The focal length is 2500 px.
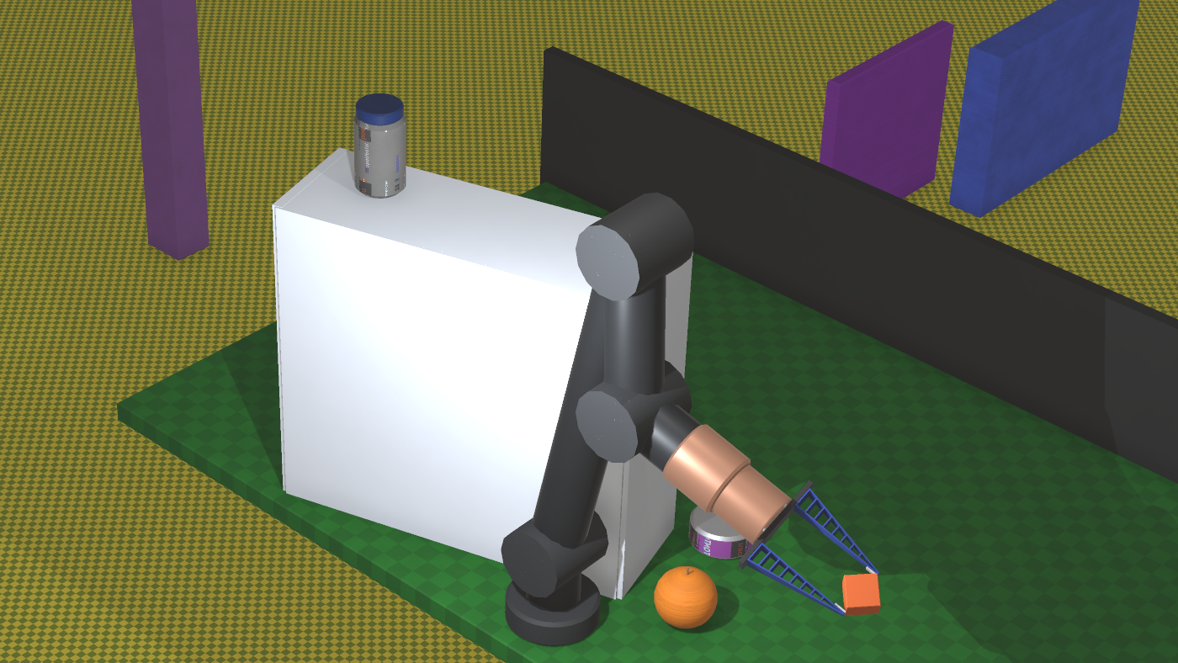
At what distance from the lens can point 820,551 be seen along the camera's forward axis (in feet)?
10.114

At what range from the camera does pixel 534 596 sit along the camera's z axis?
288.8 cm

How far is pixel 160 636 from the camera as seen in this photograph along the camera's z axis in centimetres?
426.0

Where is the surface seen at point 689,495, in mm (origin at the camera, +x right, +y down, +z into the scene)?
(106, 174, 2638)

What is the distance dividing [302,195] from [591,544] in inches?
20.98

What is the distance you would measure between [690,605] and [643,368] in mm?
400

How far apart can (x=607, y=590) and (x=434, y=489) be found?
0.243 m

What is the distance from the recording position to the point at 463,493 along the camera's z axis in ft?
9.882

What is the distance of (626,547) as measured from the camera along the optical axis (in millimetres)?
2953

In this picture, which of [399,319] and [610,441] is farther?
[399,319]

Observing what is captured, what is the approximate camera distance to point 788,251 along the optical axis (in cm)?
353.7

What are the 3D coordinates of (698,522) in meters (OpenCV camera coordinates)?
(0.135, 0.235, 3.065)

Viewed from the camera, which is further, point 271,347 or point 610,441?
point 271,347

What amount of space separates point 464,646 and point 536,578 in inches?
56.17

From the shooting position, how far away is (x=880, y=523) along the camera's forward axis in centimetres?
313.5

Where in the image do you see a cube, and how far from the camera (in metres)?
[861, 594], 2.582 metres

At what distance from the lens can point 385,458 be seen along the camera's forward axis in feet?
9.971

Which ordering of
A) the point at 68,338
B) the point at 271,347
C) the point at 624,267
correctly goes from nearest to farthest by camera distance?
the point at 624,267
the point at 271,347
the point at 68,338
